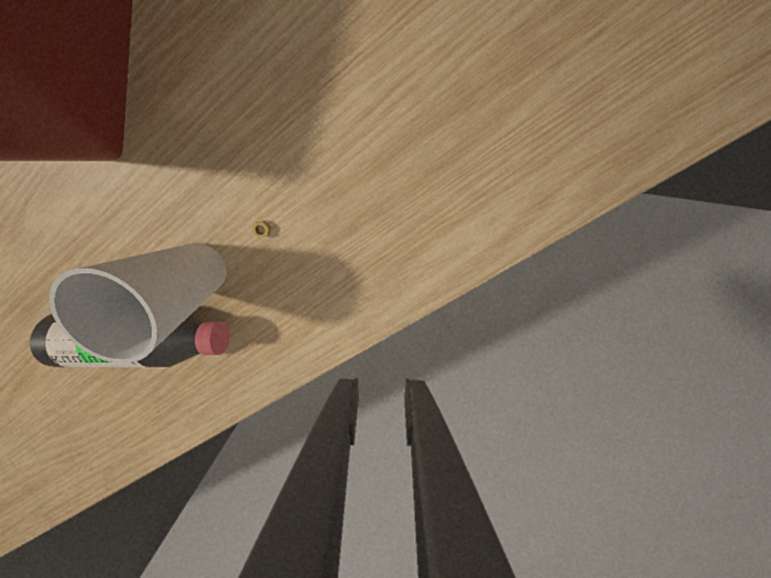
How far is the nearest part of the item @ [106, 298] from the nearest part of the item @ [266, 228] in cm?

4.2

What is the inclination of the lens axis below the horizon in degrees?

67

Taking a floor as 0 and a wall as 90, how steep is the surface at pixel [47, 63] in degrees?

90

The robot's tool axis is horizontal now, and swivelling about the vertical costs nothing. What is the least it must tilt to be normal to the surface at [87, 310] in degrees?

6

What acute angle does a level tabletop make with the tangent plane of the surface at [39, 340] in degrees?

29

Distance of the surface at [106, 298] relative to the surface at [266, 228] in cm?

12.0

